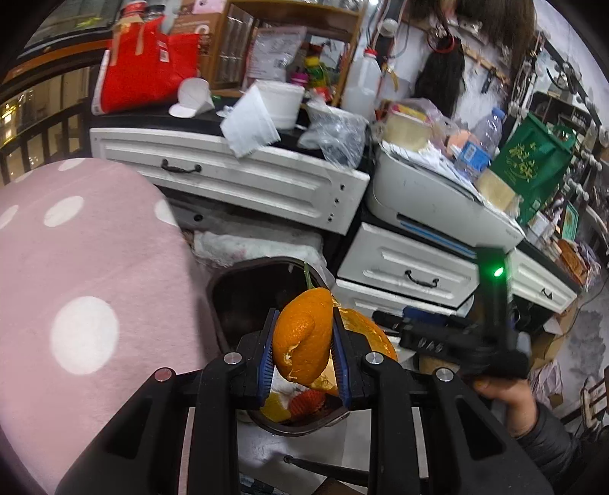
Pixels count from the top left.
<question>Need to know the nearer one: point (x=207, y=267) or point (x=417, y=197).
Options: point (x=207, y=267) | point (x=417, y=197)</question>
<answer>point (x=417, y=197)</answer>
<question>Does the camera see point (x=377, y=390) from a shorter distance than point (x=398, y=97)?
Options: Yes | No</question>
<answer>Yes</answer>
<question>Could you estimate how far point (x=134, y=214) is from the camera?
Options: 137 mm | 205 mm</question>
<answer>205 mm</answer>
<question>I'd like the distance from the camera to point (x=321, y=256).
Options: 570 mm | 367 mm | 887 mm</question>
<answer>570 mm</answer>
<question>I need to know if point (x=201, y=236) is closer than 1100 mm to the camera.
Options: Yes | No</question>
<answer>Yes</answer>
